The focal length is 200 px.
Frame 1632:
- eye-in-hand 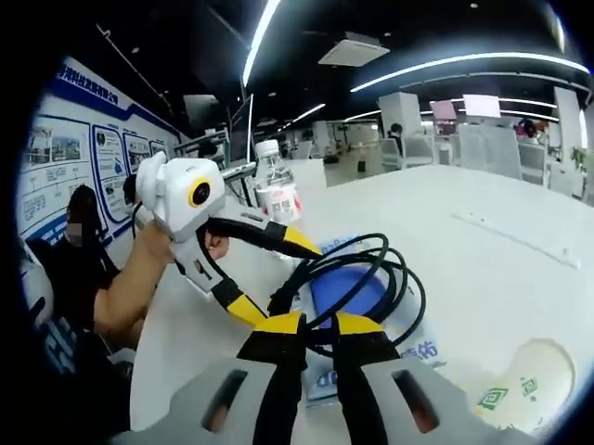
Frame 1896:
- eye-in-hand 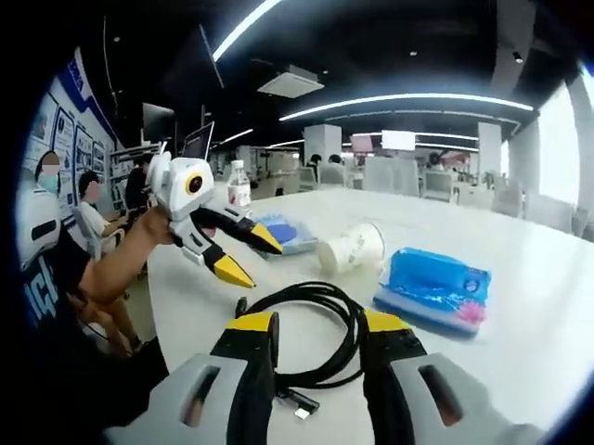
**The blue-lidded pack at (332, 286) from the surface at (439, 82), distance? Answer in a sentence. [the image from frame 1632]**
The direct distance between the blue-lidded pack at (332, 286) and the surface at (439, 82) works out to 552.4 cm.

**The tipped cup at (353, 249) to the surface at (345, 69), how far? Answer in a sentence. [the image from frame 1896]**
The straight-line distance between the tipped cup at (353, 249) and the surface at (345, 69) is 367.8 cm.

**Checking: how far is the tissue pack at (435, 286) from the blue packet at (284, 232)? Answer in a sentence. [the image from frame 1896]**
In the real scene, the tissue pack at (435, 286) and the blue packet at (284, 232) are separated by 31.5 cm, point to point.

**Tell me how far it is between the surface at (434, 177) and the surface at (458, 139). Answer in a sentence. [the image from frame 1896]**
The real-world distance between the surface at (434, 177) and the surface at (458, 139) is approximately 313.6 cm.

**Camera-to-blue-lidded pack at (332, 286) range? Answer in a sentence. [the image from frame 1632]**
The z-distance from the camera to the blue-lidded pack at (332, 286) is 20.7 cm.

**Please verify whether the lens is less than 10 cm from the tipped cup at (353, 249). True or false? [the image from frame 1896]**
False

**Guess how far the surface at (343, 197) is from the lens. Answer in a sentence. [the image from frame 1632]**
The estimated depth of the surface at (343, 197) from the camera is 55.2 cm.

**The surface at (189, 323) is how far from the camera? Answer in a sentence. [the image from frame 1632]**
From where the picture was taken, the surface at (189, 323) is about 19.2 cm away.

